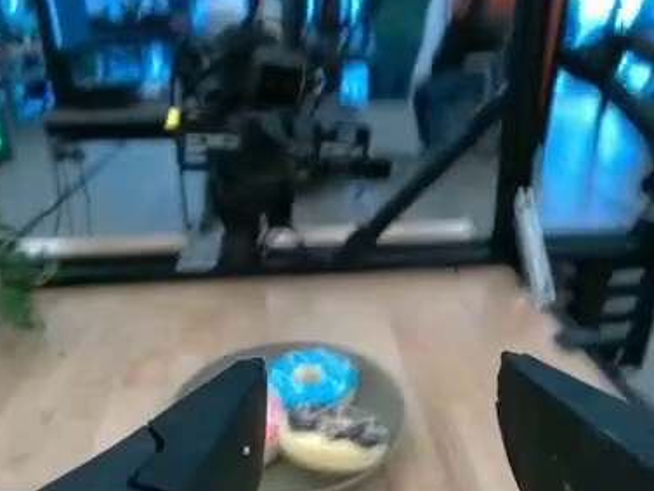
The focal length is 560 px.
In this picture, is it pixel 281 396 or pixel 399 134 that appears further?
pixel 399 134

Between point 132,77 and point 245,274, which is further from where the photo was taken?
point 132,77

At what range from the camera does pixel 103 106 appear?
112.9 centimetres

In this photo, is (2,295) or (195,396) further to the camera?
(2,295)

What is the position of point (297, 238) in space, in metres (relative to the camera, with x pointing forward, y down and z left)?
(0.795, -0.009, 0.041)

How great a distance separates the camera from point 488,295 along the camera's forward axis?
69.0 cm

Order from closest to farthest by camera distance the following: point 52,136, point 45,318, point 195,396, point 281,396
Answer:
point 195,396 < point 281,396 < point 45,318 < point 52,136

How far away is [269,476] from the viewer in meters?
0.413

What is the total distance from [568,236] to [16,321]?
71.0 centimetres

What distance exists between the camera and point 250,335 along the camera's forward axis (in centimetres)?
61.5

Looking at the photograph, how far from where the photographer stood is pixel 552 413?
8.4 centimetres

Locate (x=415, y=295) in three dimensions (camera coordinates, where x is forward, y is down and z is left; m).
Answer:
(0.693, 0.063, -0.109)

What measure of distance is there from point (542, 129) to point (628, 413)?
68.1cm

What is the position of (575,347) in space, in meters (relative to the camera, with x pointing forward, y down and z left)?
(0.582, 0.107, -0.259)

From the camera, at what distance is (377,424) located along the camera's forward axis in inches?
16.67

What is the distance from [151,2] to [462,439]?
3.800 ft

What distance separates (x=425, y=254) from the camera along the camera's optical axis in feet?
2.543

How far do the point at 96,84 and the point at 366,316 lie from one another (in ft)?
2.567

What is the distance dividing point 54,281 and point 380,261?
42.6 centimetres

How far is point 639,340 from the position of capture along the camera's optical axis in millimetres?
833

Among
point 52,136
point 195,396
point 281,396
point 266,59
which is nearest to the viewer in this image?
point 195,396

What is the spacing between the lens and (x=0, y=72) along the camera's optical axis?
3885 millimetres

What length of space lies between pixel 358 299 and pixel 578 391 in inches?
23.83
